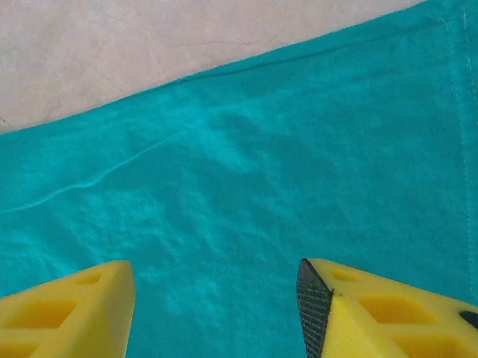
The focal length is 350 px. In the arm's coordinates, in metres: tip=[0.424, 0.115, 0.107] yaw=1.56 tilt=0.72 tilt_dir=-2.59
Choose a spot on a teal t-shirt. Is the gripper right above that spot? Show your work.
Teal t-shirt: pixel (340, 146)
Spot straight below the gripper: (292, 237)
Gap right in the picture ≈ 0.026 m
Gap up in the picture ≈ 0.044 m
Picture right, in the arm's axes = (cos(yaw), sin(yaw)) = (cos(1.56), sin(1.56)) = (0.011, 1.000)
Picture up, in the arm's axes = (-sin(yaw), cos(yaw)) = (-1.000, 0.011)
Move = gap right × picture right + gap up × picture up = 0.026 × (0.011, 1.000) + 0.044 × (-1.000, 0.011) = (-0.044, 0.026) m
New position = tip + move = (0.424, 0.115) + (-0.044, 0.026) = (0.380, 0.141) m
Length of the move = √((-0.044)² + 0.026²) = 0.051 m
Lined up (within 0.02 m)? 0.051 ≥ 0.02, so no
